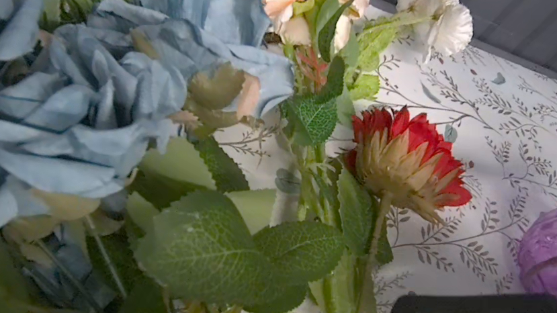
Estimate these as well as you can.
### Looking at the gripper camera image, is the red spiky-petalled bloom wider than 4 in? (Y/N)
N

### which way does the red spiky-petalled bloom move in the image to get to the white flower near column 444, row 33, up or down?
up

### Holding the camera still, in which sideways direction must the white flower be moved to be centred in the image?
left

